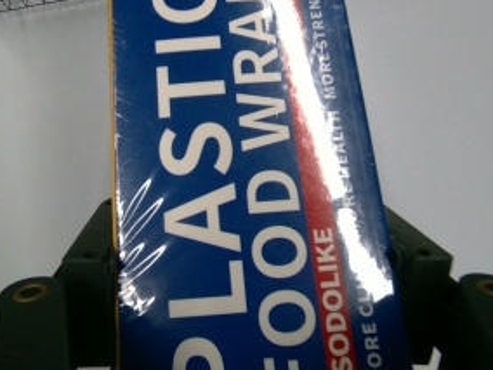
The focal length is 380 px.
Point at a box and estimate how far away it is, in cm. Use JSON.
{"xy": [245, 198], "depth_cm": 7.6}
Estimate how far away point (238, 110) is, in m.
0.08
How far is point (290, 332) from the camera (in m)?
0.07
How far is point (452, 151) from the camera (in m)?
0.28
